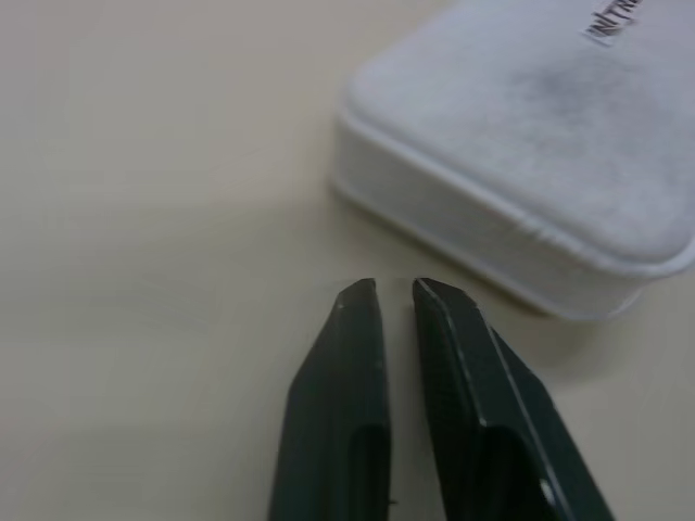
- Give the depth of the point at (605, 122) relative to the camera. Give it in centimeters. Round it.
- 9 cm.
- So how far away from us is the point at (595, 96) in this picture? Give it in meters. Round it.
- 0.10 m.
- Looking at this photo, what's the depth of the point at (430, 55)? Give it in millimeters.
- 102 mm.
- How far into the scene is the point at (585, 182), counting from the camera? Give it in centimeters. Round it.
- 8 cm.
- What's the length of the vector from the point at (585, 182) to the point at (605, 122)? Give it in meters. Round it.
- 0.02 m.
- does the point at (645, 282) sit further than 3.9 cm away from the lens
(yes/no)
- Yes.
